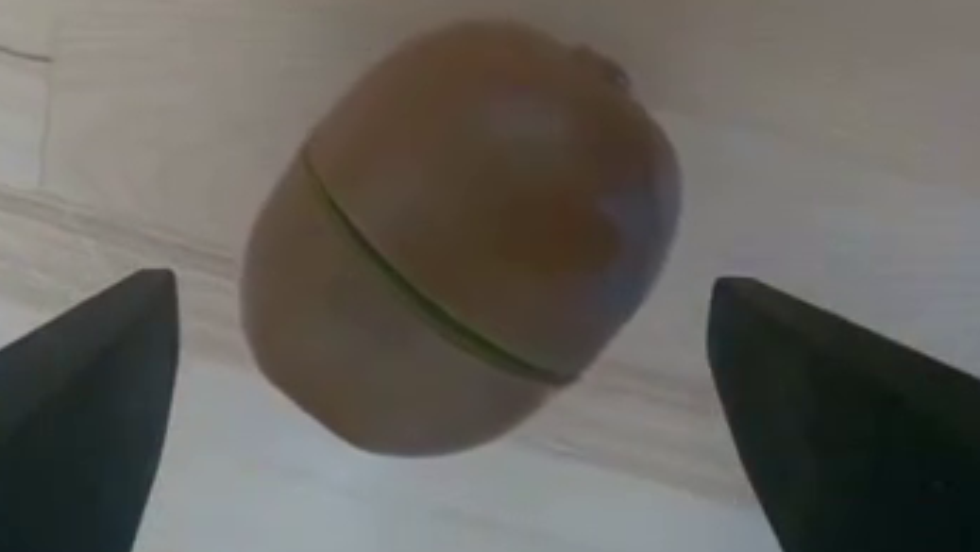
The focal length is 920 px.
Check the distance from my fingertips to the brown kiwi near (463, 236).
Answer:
around 1.0 centimetres
